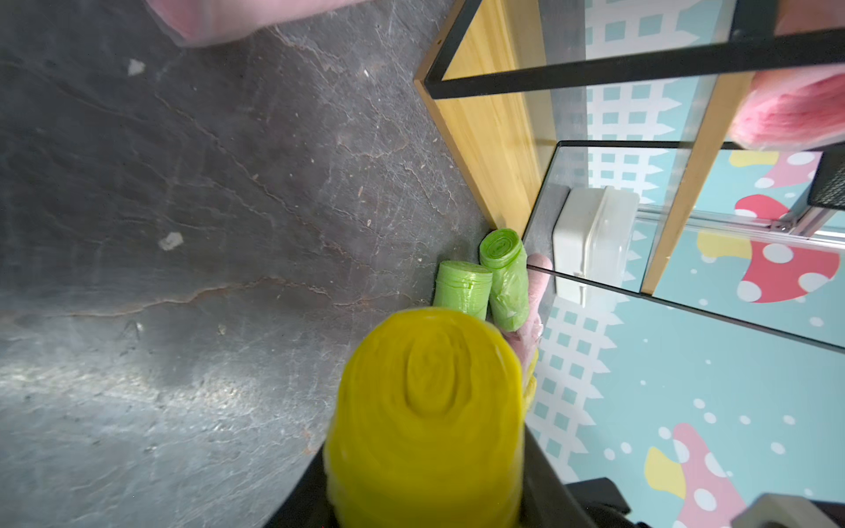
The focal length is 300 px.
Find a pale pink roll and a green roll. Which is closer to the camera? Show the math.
Pale pink roll: pixel (203, 23), depth ≈ 9.3 cm
Green roll: pixel (503, 251), depth ≈ 33.9 cm
Depths: 9.3 < 33.9
Closer: pale pink roll
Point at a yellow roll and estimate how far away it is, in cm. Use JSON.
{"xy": [424, 442], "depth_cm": 6.4}
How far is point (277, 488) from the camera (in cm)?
18.9
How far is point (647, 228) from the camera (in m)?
0.82
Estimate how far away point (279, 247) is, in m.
0.16
